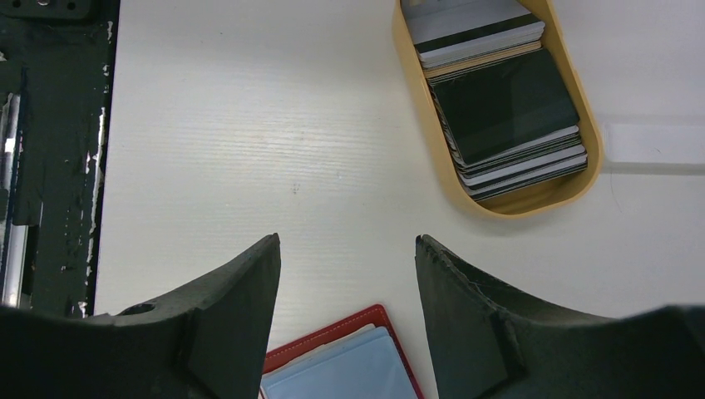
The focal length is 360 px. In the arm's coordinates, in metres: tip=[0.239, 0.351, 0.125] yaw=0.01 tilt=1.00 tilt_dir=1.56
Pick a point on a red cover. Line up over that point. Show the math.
Red cover: at (373, 316)
Going straight down, the gripper lands at: (343, 241)
Gap right in the image ≈ 0.022 m
Gap up in the image ≈ -0.054 m
Image right, in the arm's axes = (cos(yaw), sin(yaw)) = (cos(0.01), sin(0.01)) = (1.000, 0.010)
Image up, in the arm's axes = (-sin(yaw), cos(yaw)) = (-0.010, 1.000)
Move = gap right × image right + gap up × image up = 0.022 × (1.000, 0.010) + (-0.054) × (-0.010, 1.000) = (0.023, -0.054) m
Target = tip + move = (0.239, 0.351) + (0.023, -0.054) = (0.262, 0.297) m
Length of the move = √(0.023² + (-0.054)²) = 0.059 m
Lined up to begin with (within 0.02 m)? 0.059 ≥ 0.02, so no
